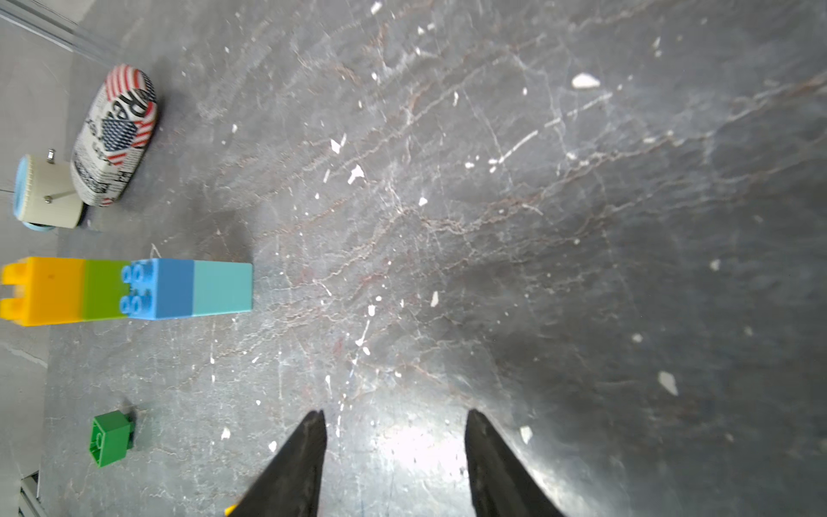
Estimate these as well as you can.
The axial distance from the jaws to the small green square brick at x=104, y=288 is 0.073m.
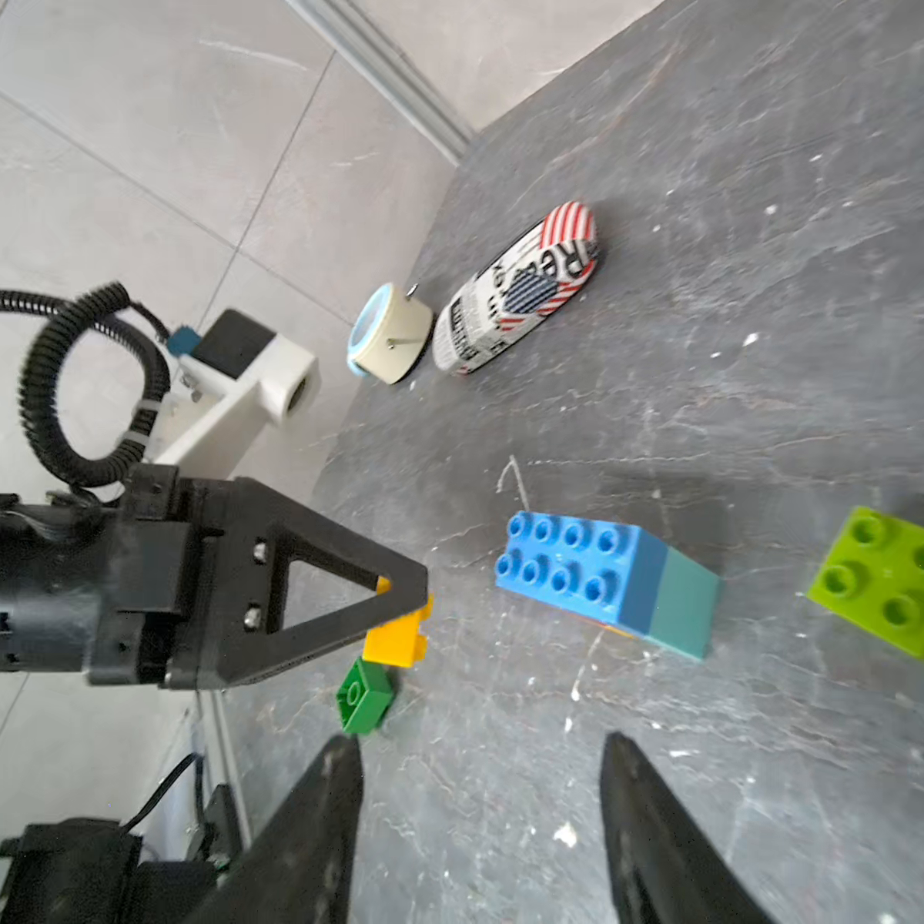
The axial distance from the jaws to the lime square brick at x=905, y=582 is 0.054m.
